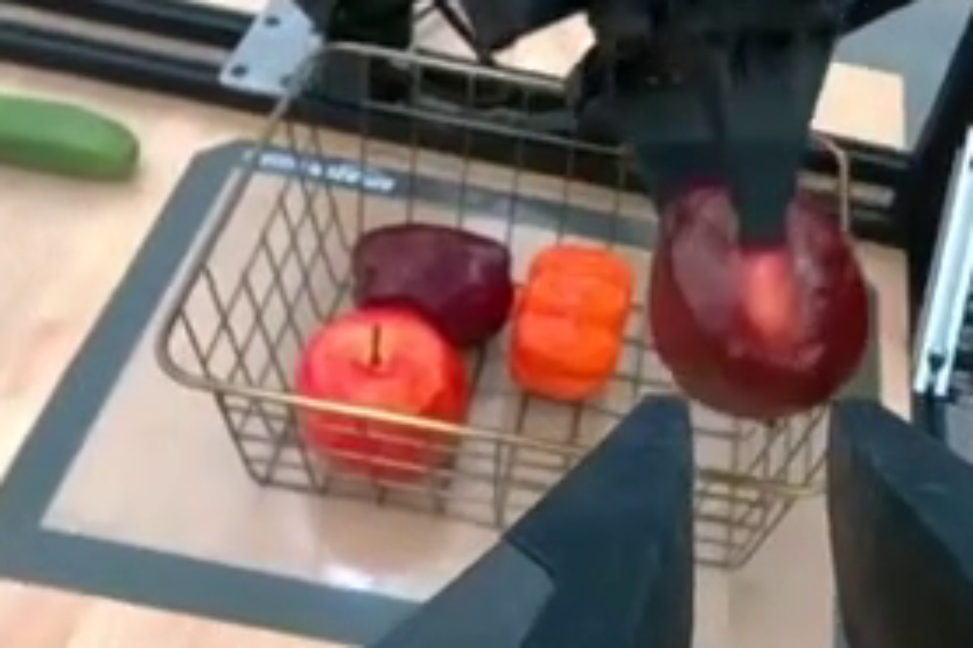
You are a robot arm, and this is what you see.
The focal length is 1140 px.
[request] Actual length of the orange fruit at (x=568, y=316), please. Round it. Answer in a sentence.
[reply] At full length, the orange fruit at (x=568, y=316) measures close to 8 centimeters.
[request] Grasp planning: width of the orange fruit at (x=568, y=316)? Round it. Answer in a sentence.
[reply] From the image, the width of the orange fruit at (x=568, y=316) is estimated at 6 centimeters.
